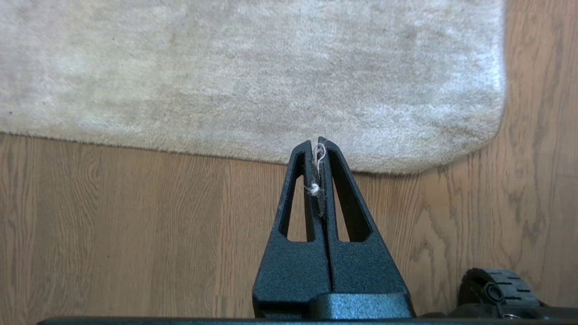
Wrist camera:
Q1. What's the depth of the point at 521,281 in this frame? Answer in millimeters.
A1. 467 mm.

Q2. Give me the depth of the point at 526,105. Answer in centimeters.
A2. 55.4 cm.

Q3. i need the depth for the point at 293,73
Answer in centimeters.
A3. 56.6 cm.

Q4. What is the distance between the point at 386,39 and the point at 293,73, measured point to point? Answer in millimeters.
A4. 187 mm.

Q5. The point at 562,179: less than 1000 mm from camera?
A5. Yes.

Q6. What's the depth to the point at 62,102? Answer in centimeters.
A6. 59.0 cm.

